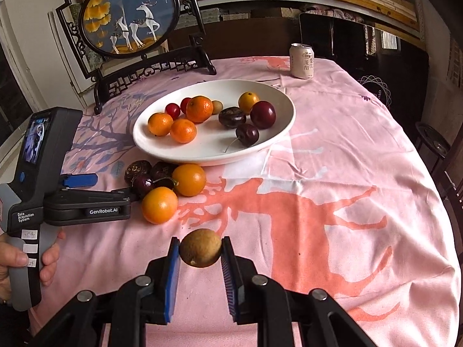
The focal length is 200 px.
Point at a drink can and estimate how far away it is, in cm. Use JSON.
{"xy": [301, 61], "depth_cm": 35.9}
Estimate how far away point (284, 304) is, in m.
0.06
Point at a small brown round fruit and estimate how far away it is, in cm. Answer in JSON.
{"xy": [200, 247], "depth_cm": 10.6}
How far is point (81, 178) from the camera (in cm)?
25.1
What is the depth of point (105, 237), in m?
0.21
